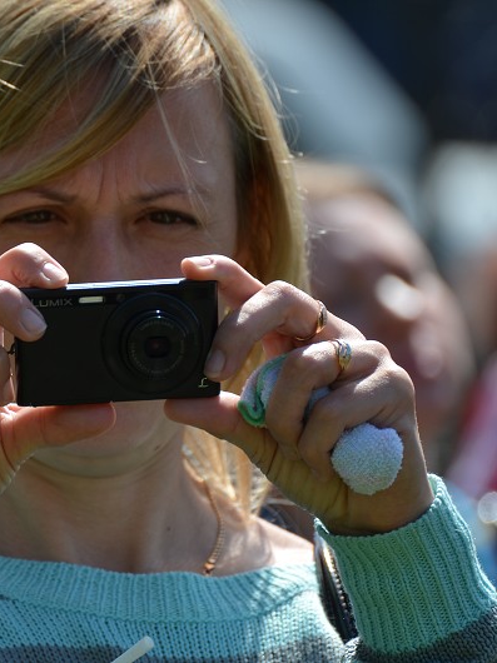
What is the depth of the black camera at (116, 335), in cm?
364.1
